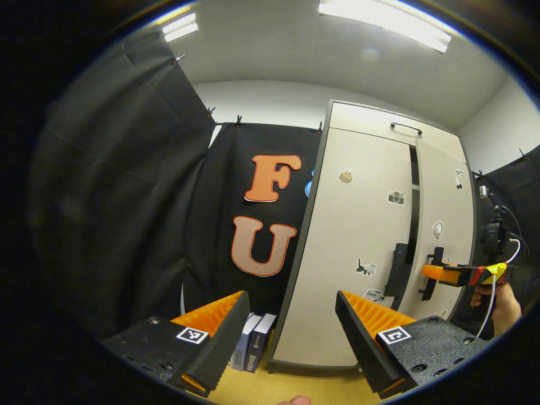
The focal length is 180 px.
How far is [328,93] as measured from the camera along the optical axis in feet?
4.534

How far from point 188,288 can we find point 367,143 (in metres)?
1.058

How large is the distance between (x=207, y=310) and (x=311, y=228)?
326mm

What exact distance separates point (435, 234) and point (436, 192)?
12.1cm

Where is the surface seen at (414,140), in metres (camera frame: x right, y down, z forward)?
(0.433, -0.225, 0.390)

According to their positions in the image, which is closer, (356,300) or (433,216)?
(356,300)

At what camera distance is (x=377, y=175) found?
0.392 meters

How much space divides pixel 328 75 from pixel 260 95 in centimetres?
74.3

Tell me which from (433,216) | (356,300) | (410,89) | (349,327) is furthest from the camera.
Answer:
(410,89)

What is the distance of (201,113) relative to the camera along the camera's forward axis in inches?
30.26

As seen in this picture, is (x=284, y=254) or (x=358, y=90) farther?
(x=358, y=90)

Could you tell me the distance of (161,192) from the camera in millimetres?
628

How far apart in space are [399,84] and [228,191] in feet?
6.217

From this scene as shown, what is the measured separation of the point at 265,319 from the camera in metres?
0.465

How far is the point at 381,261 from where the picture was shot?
33.4 cm

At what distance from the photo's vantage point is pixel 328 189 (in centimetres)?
40.9

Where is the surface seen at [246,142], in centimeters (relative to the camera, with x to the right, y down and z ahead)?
(-14.3, -39.5, 98.6)

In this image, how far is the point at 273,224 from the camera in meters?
0.846

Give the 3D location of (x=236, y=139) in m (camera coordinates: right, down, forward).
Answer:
(-0.207, -0.423, 0.997)

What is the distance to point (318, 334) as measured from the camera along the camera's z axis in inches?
12.77

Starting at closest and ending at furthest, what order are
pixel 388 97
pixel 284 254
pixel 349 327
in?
pixel 349 327, pixel 284 254, pixel 388 97

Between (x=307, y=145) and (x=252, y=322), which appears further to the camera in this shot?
(x=307, y=145)

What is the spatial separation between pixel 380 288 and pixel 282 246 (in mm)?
534
